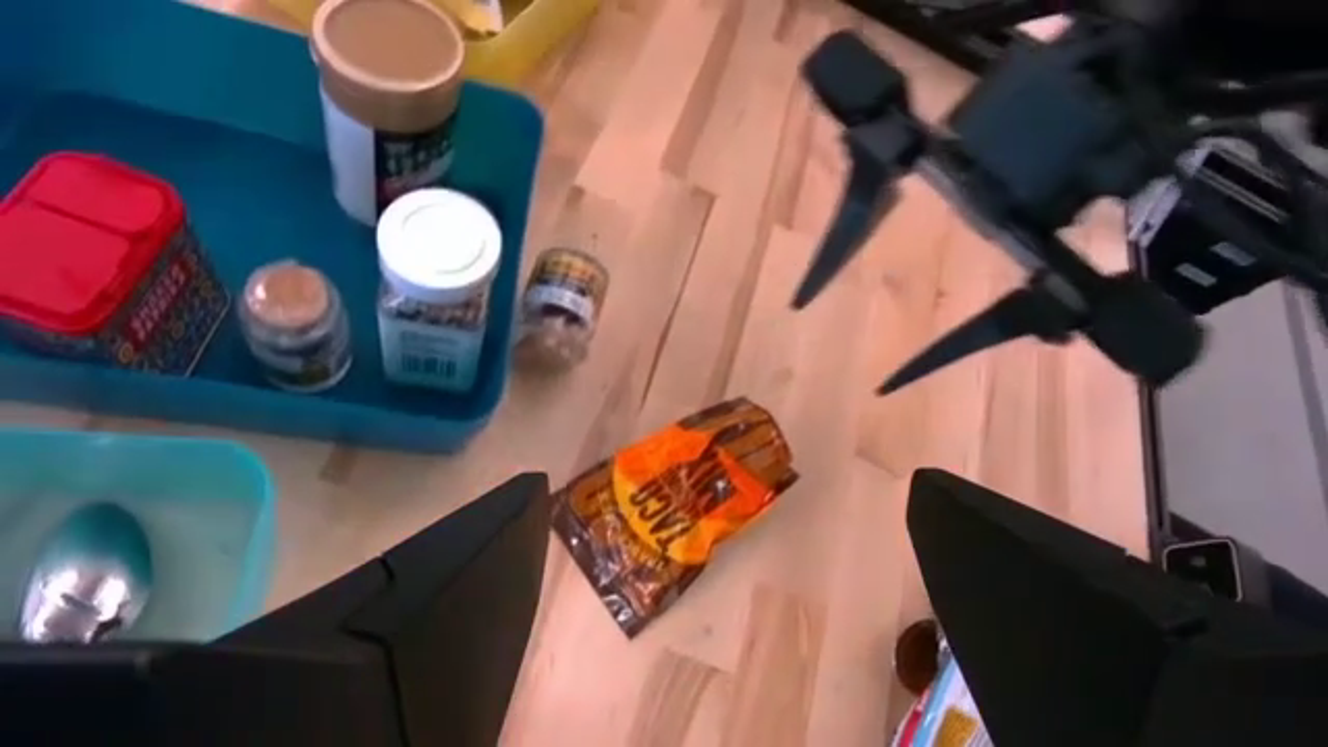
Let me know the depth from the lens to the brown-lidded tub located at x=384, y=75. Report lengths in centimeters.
27.0cm
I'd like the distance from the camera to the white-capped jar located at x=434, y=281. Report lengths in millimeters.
244mm
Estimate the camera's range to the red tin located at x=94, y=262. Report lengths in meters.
0.232m
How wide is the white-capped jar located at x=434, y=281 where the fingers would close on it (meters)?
0.043m
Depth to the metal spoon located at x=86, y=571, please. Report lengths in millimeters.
256mm
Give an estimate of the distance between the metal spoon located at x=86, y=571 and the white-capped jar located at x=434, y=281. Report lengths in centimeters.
17.8cm
